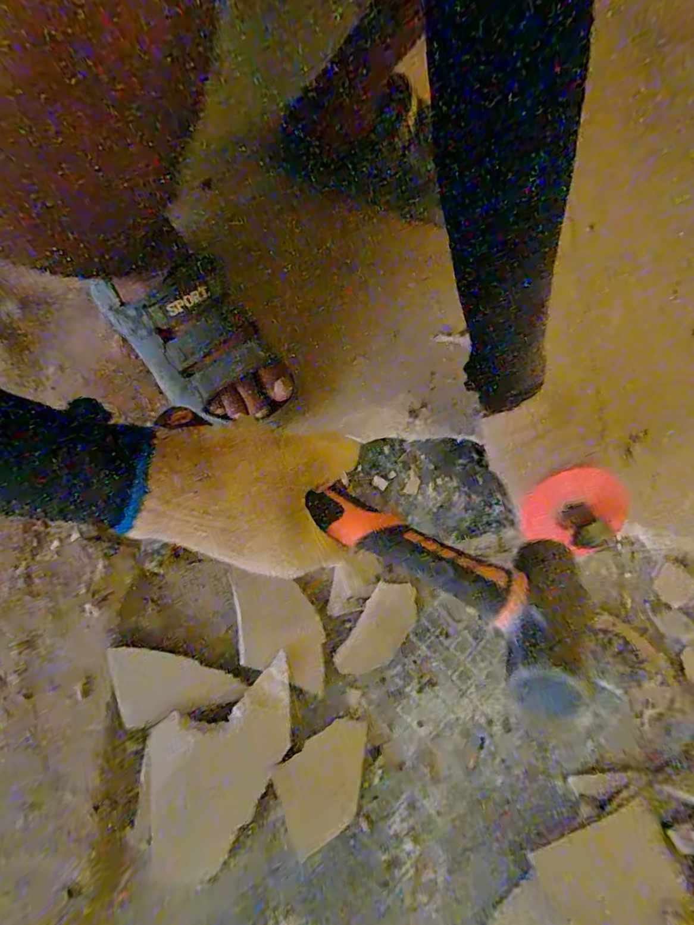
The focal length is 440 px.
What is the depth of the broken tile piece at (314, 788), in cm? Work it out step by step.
Edge pixels: (362, 721), (300, 859)
True size ≈ 13.0 cm
Apparent size = √((362 − 300)² + (859 − 721)²) = 151 px
Distance from the camera = focal length × true size ÷ apparent size = 440 × 13.0 ÷ 151 = 37.9 cm
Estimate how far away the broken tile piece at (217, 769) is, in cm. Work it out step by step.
Edge pixels: (281, 653), (161, 879)
True size ≈ 21.4 cm
Apparent size = √((281 − 161)² + (879 − 653)²) = 256 px
Distance from the camera = focal length × true size ÷ apparent size = 440 × 21.4 ÷ 256 = 36.8 cm
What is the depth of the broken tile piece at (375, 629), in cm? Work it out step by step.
Edge pixels: (408, 583), (352, 675)
True size ≈ 10.2 cm
Apparent size = √((408 − 352)² + (675 − 583)²) = 108 px
Distance from the camera = focal length × true size ÷ apparent size = 440 × 10.2 ÷ 108 = 41.6 cm
